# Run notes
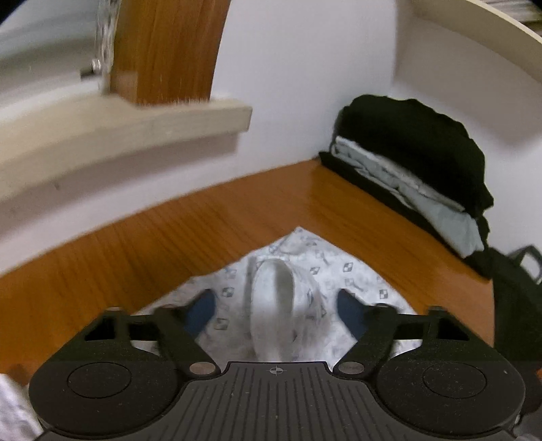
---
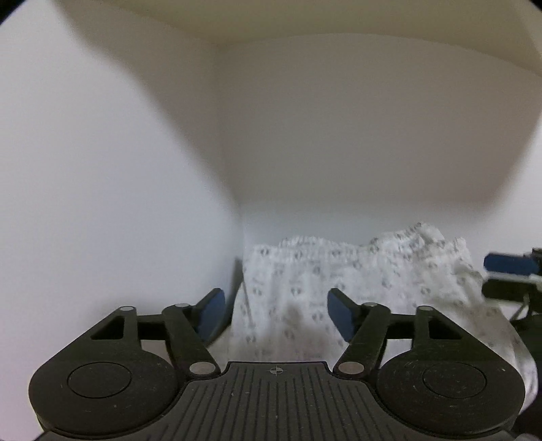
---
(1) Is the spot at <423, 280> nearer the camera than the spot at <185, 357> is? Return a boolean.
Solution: false
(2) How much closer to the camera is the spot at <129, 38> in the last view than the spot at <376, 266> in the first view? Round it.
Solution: 5 inches
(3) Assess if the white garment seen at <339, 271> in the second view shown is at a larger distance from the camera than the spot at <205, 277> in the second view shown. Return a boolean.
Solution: false
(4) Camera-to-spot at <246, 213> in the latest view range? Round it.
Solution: 14 inches
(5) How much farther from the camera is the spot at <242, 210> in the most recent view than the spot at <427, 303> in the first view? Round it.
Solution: 4 inches
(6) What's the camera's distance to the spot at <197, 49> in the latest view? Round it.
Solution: 9 inches
